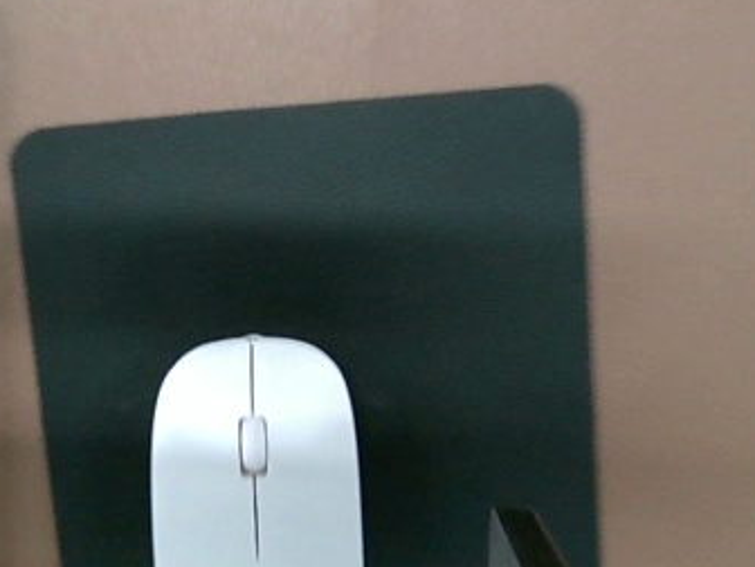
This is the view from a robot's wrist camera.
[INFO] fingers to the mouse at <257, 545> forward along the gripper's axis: 2.5 inches
